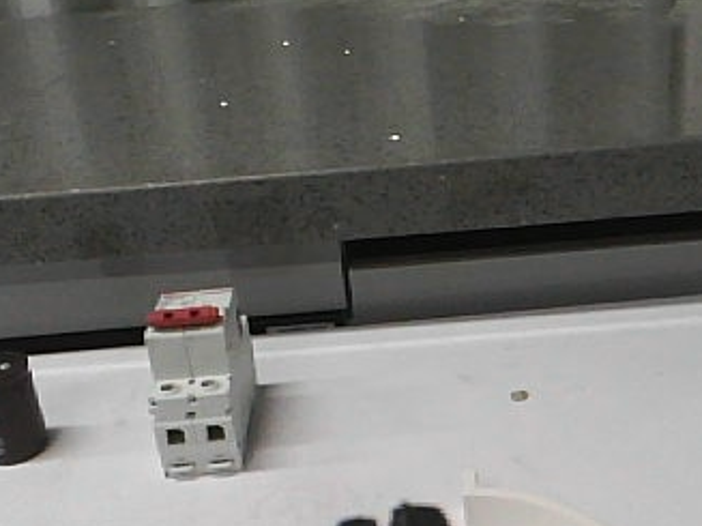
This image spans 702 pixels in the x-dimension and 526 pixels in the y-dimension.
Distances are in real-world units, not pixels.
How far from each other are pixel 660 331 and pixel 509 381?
0.092m

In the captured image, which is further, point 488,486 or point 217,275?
point 217,275

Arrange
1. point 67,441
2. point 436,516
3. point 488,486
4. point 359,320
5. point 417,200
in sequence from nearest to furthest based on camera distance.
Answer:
1. point 436,516
2. point 488,486
3. point 67,441
4. point 417,200
5. point 359,320

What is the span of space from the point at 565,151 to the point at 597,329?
9.7 cm

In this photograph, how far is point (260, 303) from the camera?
1.970ft

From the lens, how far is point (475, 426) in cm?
48.9

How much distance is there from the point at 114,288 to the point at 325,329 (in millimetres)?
120

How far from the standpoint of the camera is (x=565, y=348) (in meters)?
0.548

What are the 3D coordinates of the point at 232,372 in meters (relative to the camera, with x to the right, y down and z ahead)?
(-0.053, 0.050, 0.478)

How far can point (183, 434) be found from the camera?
467 mm

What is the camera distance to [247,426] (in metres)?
0.508

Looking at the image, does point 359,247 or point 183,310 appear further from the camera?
point 359,247

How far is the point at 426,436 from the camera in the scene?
19.14 inches

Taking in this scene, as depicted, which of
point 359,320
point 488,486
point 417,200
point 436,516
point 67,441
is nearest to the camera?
point 436,516

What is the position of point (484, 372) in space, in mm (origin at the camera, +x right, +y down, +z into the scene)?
(68, 56, 534)

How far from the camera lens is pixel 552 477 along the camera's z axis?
1.464 feet

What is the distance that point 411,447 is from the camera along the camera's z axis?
480mm

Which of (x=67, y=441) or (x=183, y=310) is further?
(x=67, y=441)

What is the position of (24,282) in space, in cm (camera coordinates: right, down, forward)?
(-18.1, 1.1, 59.3)

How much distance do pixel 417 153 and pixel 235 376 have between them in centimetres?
16.7

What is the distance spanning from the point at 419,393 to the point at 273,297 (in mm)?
119

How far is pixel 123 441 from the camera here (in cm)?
51.1

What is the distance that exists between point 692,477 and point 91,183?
33.9 centimetres
